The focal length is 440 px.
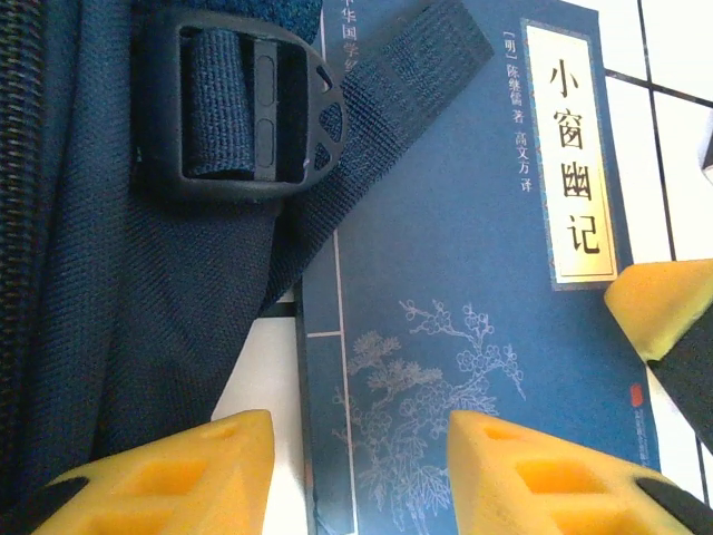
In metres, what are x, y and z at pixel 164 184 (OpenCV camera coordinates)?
(-0.032, -0.015, 0.075)

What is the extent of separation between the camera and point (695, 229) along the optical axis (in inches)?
8.06

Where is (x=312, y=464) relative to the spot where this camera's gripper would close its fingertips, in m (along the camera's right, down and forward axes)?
(-0.012, 0.014, 0.015)

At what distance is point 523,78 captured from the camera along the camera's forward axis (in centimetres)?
15.3

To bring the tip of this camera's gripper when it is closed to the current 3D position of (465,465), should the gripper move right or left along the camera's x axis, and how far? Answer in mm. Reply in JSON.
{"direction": "right", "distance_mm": 19}

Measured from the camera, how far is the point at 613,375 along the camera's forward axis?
0.501 feet

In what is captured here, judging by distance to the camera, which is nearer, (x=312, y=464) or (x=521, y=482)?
(x=521, y=482)

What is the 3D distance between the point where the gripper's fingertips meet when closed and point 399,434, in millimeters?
28

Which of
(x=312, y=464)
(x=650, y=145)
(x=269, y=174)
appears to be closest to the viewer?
(x=269, y=174)

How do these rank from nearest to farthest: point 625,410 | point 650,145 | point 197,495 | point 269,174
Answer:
point 197,495, point 269,174, point 625,410, point 650,145

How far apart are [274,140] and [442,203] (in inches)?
2.58

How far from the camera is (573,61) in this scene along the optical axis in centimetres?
16.5

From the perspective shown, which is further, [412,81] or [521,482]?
[412,81]

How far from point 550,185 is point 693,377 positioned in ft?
0.238

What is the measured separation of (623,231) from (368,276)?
0.350ft

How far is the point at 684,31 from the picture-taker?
22.3cm

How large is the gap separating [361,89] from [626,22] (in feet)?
0.544

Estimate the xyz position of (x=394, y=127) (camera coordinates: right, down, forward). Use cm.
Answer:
(1.1, -3.9, 12.0)

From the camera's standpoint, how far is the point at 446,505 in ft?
0.396

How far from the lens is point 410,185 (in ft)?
0.423

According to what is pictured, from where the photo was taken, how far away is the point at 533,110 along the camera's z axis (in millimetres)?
153

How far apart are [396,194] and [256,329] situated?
54 millimetres

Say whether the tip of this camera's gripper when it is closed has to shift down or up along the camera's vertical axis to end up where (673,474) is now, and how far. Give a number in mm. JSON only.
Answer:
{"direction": "down", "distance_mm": 48}

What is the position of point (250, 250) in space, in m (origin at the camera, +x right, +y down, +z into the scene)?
(-0.021, -0.004, 0.090)

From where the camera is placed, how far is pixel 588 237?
15.6 cm

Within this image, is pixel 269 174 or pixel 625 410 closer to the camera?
pixel 269 174
